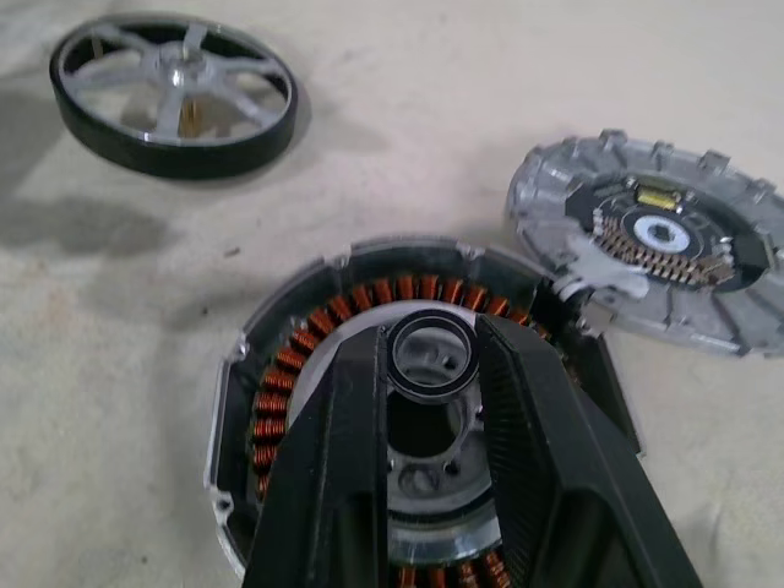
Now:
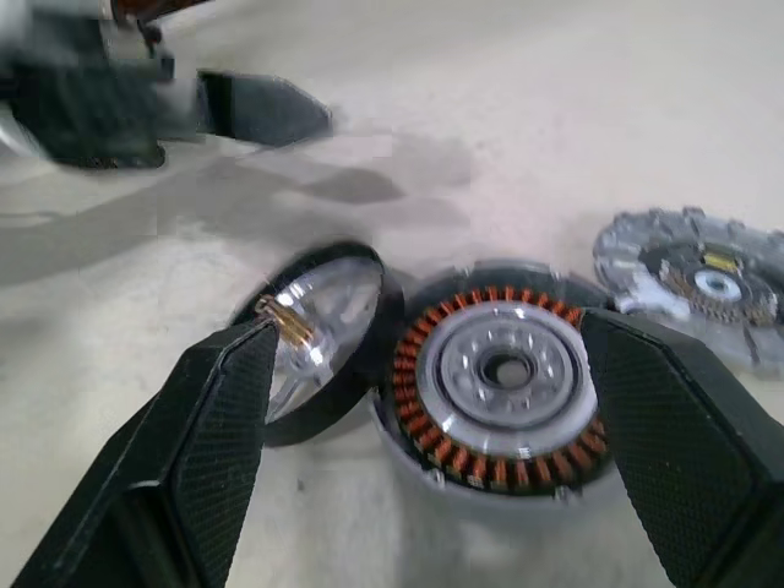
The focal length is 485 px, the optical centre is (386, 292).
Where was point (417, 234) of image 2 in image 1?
[268, 199]
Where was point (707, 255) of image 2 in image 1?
[640, 193]
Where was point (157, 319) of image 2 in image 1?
out of view
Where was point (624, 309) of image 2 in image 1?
[566, 294]
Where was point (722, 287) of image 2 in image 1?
[667, 235]
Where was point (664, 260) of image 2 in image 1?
[596, 209]
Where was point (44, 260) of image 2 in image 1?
out of view
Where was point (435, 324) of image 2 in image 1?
[306, 350]
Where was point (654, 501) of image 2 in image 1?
on the gripper
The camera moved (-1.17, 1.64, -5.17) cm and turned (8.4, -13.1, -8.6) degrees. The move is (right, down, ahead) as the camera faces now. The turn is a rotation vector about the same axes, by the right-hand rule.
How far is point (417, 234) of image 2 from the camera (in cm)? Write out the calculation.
Same point in image 1: (268, 199)
Lens distortion: small
With the camera's turn undone = (268, 199) rotated by (-8.4, 13.1, 8.6) degrees = (391, 265)
Parallax in y = 265 - 234 = 31 px
Pixels from centre = 265 - 292 = -27 px
Depth = (focal length * move down - pixels from centre * move ahead) / parallax = (485 * 1.64 - (-27) * (-5.17)) / 31 = (795.4 - 139.59) / 31 = 655.81 / 31 = 21.2 cm
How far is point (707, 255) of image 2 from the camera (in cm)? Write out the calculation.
Same point in image 1: (640, 193)
Lens distortion: small
With the camera's turn undone = (640, 193) rotated by (-8.4, 13.1, 8.6) degrees = (807, 309)
Parallax in x = 807 - 707 = 100 px
Pixels from centre = 807 - 386 = 421 px
Depth = (focal length * move right - pixels from centre * move ahead) / parallax = (485 * (-1.17) - 421 * (-5.17)) / 100 = (-567.45 - (-2176.57)) / 100 = 1609.12 / 100 = 16.1 cm
